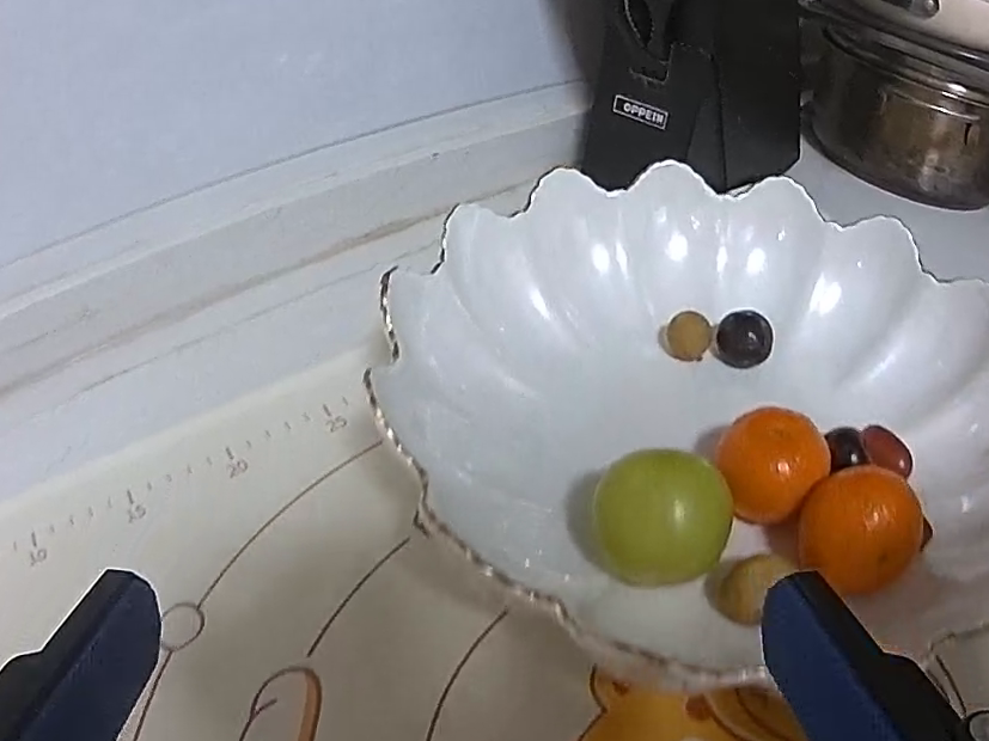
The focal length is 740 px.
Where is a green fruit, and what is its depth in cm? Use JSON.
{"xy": [664, 507], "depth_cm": 22.5}
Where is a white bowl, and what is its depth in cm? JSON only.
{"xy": [525, 372], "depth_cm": 32.9}
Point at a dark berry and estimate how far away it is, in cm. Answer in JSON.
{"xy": [744, 340], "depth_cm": 32.7}
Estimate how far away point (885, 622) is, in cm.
21.1
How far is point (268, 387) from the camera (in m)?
0.348
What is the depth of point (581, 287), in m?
0.352
